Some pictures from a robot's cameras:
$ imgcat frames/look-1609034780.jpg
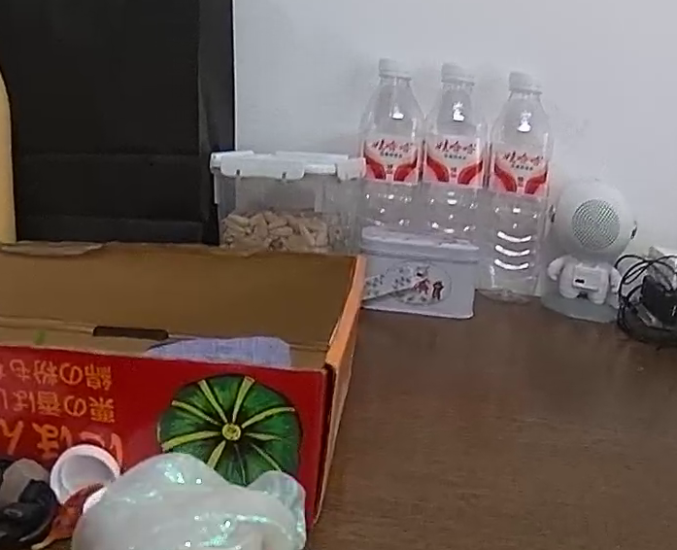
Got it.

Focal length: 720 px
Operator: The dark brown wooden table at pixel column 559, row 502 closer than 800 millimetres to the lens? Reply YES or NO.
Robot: YES
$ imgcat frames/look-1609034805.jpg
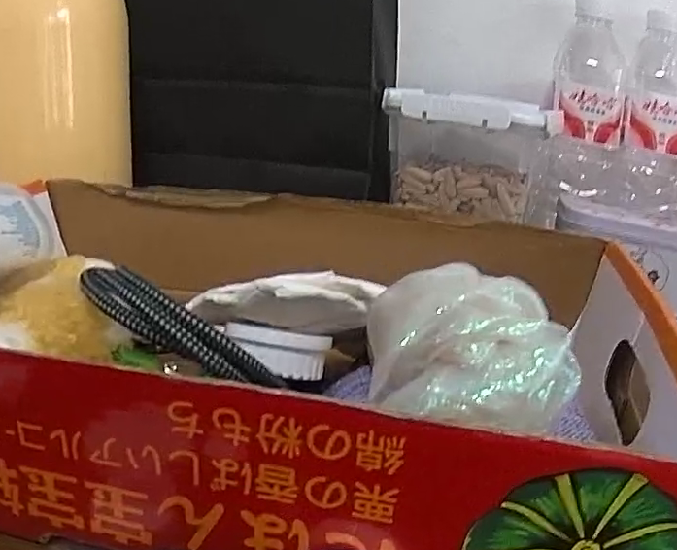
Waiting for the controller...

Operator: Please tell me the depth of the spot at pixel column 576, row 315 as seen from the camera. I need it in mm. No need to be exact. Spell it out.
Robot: three hundred seventy-four millimetres
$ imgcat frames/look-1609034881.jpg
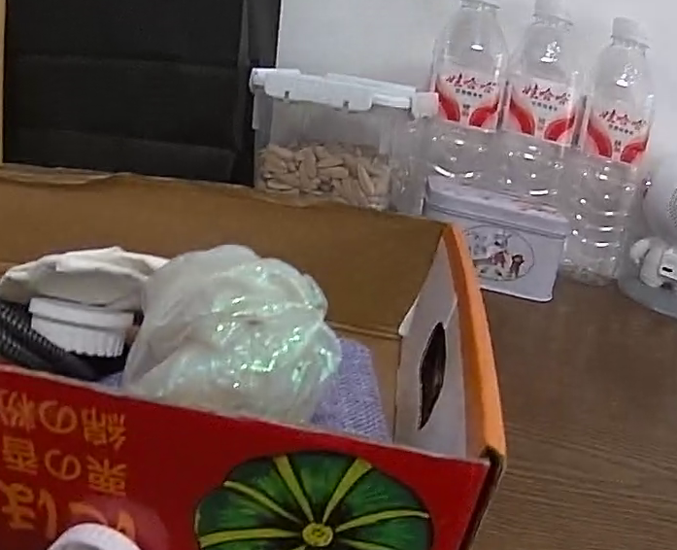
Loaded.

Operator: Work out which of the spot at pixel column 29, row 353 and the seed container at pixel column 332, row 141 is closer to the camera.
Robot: the spot at pixel column 29, row 353
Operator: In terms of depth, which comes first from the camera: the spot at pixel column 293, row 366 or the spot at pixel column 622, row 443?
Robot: the spot at pixel column 293, row 366
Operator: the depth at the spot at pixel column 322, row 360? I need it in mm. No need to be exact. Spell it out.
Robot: one hundred ninety-eight millimetres
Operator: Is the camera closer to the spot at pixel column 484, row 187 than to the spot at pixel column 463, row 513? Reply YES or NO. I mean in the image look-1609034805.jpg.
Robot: NO
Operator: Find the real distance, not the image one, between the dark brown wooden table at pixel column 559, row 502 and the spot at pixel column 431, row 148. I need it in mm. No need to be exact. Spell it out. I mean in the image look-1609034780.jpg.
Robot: four hundred twenty-nine millimetres
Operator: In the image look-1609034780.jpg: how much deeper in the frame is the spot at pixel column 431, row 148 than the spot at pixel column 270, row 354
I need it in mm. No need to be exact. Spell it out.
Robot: three hundred four millimetres
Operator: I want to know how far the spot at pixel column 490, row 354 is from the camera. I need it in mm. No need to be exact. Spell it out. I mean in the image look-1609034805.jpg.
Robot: one hundred eighty-seven millimetres
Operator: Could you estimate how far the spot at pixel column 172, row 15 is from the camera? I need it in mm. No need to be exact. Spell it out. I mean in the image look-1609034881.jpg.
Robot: five hundred ten millimetres
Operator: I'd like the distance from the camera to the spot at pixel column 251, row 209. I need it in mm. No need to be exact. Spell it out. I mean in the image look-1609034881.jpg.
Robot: three hundred seventy-nine millimetres
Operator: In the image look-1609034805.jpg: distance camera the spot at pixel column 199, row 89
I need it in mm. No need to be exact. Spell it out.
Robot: five hundred fifty-six millimetres
